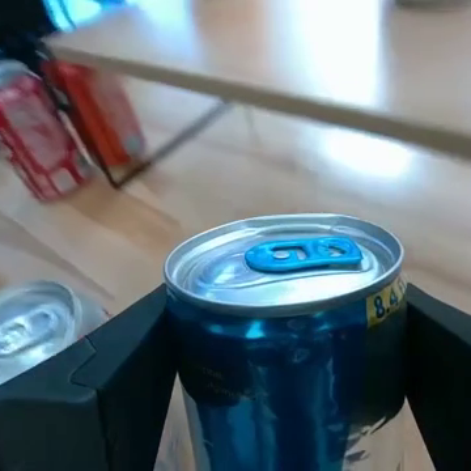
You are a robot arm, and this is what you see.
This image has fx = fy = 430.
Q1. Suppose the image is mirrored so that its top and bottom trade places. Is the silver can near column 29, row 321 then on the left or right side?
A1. left

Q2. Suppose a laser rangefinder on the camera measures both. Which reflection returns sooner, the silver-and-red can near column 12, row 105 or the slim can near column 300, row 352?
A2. the slim can

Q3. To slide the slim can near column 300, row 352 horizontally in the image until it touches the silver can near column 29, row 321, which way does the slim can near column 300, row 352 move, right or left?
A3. left

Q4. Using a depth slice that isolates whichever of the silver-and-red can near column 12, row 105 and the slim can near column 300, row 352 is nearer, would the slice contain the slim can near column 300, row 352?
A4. yes

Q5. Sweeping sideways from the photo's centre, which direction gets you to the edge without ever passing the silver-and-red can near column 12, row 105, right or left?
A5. right

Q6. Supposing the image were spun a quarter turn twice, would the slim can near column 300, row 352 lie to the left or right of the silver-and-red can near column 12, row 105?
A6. left

